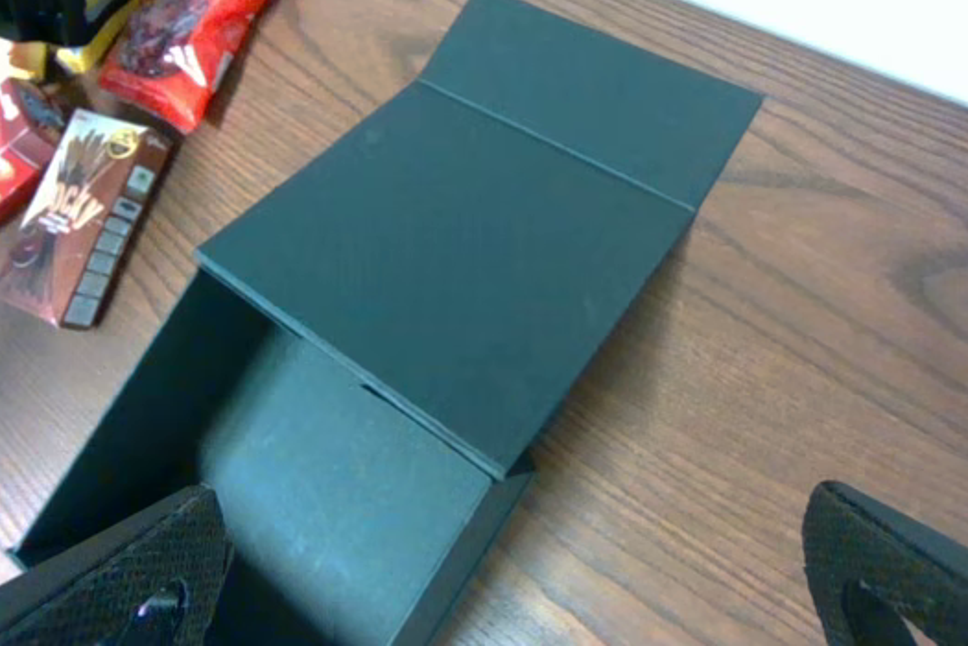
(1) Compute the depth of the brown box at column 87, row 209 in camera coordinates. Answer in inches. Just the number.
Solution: 16.0
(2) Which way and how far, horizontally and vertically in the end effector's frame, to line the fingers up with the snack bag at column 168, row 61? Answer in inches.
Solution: left by 9.4; up by 2.2
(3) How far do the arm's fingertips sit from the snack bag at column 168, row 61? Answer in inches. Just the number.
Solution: 17.7
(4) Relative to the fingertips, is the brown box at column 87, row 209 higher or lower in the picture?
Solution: higher
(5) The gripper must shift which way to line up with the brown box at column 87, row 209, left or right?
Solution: left
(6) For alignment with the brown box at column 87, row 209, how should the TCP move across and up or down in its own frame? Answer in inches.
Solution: left by 11.3; down by 1.4
